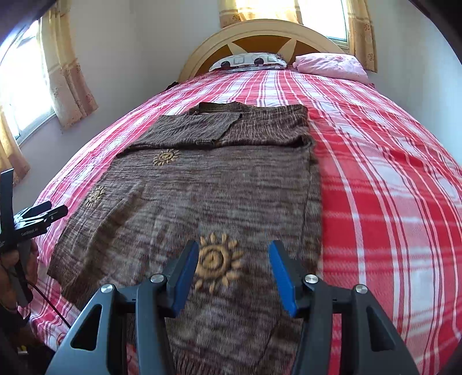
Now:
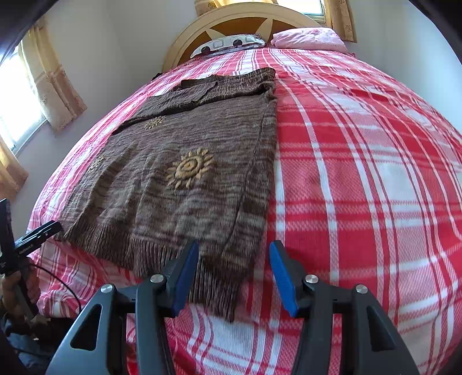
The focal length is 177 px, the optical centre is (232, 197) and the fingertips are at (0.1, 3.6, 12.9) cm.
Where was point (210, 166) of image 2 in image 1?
[241, 272]
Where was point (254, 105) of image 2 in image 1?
[293, 171]
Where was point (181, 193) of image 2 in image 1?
[202, 297]
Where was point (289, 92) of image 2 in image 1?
[328, 149]
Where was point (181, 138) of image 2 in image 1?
[199, 203]
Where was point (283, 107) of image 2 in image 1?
[326, 179]
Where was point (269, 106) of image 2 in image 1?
[313, 180]
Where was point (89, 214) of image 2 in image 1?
[87, 274]
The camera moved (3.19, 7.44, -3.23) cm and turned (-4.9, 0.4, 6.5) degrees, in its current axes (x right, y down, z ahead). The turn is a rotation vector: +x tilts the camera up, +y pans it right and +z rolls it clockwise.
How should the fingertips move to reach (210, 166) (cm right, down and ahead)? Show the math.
Match in image 1: (241, 272)
Lens distortion: small
Corrected for the turn = (241, 272) rotated by (4.9, -0.4, -6.5) degrees = (247, 253)
Shift in y = 253 - 166 = 87 px
Pixels from centre = 253 - 197 = 56 px
Depth = (focal length * move down - pixels from centre * move ahead) / shift = (177 * 7.44 - 56 * (-3.23)) / 87 = (1316.88 - (-180.88)) / 87 = 1497.76 / 87 = 17.2 cm
Right of the camera = (x - centre x) * depth / focal length = (210 - 232) * 17.2 / 177 = -2.1 cm
Down from the camera = (y - centre y) * depth / focal length = (166 - 197) * 17.2 / 177 = -3.0 cm
Offset = (right, down, depth) - fingertips = (-2.1, -3.0, 17.2) - (0.1, 3.6, 12.9) = (-2.2, -6.6, 4.3) cm
Between the fingers? no
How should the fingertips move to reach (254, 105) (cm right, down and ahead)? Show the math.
Match in image 1: (293, 171)
Lens distortion: too large to triangulate
Estimated depth: about 22.1 cm
Right of the camera: about 3.1 cm
Down from the camera: about -12.9 cm
Offset = (right, down, depth) - fingertips = (3.1, -12.9, 22.1) - (0.1, 3.6, 12.9) = (3.0, -16.5, 9.2) cm
Between the fingers? no
